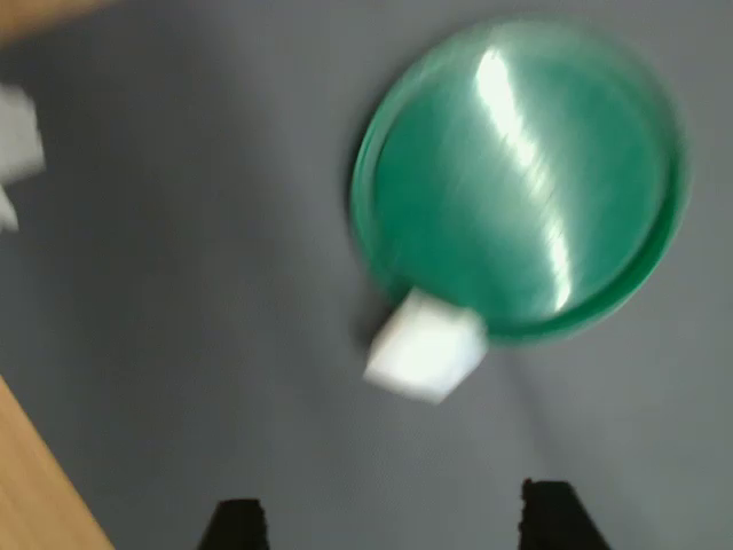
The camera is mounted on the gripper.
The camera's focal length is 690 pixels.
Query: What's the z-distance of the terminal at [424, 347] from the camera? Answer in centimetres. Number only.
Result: 18.5
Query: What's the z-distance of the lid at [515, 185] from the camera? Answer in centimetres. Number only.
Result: 18.4
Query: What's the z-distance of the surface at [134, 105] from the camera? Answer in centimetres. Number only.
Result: 17.5
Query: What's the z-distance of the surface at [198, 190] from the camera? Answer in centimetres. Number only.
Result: 18.2
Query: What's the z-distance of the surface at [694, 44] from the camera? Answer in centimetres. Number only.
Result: 17.9
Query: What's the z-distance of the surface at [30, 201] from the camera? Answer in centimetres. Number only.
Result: 18.0
